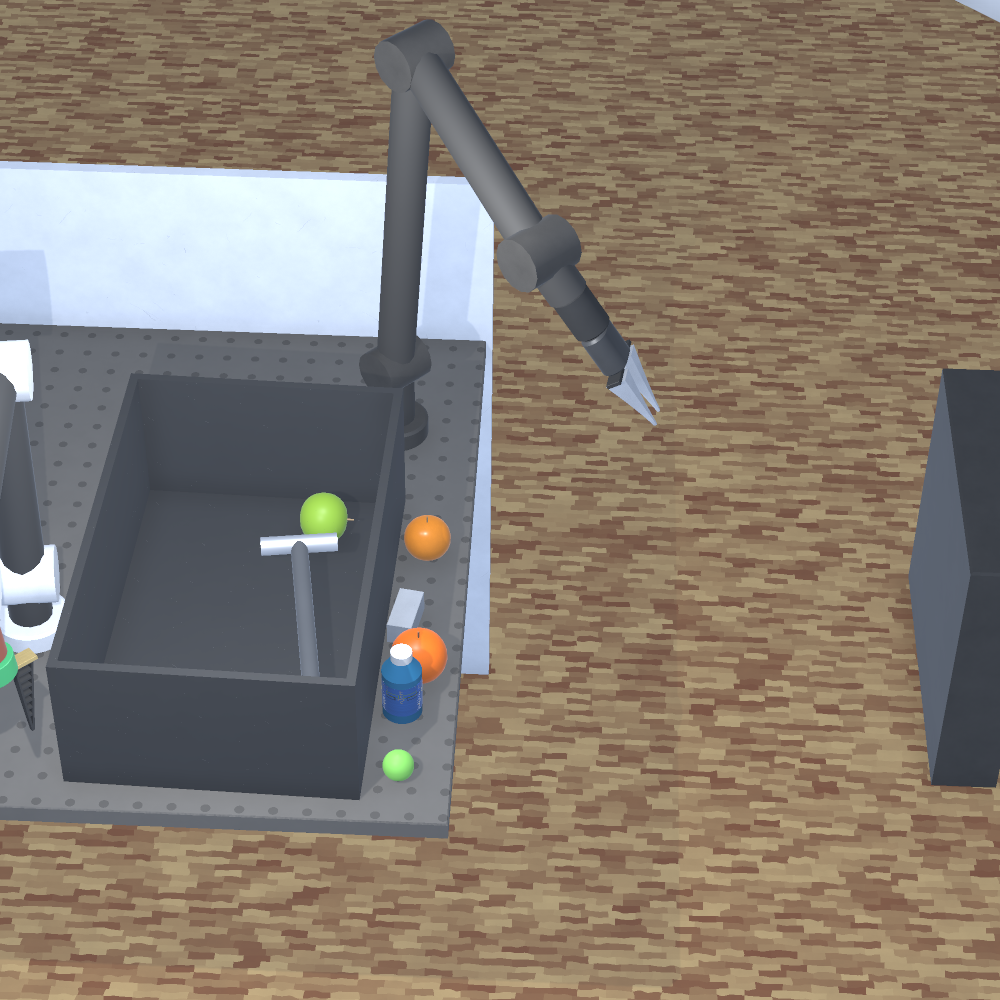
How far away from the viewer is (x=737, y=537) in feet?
16.096

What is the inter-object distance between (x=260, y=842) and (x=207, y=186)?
3.766ft

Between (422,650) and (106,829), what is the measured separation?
109.3 cm

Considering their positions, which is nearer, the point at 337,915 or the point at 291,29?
the point at 337,915

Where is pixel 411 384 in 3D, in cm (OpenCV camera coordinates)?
(-13.5, -17.6, 384.6)

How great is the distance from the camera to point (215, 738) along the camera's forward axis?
330.6cm

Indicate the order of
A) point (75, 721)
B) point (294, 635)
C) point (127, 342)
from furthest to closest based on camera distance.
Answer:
1. point (127, 342)
2. point (294, 635)
3. point (75, 721)

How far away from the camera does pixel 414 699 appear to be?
344.6 centimetres

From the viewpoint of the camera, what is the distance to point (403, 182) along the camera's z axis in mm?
3549

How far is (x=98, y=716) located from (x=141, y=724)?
5.7 centimetres

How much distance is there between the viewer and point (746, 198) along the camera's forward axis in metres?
5.752

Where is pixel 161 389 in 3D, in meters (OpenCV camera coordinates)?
(-0.495, -0.162, 3.683)

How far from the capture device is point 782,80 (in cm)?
612.2

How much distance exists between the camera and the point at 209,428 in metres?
3.727

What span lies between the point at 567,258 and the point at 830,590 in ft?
5.614

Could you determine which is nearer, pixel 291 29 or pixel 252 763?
pixel 252 763

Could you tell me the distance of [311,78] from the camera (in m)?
6.106
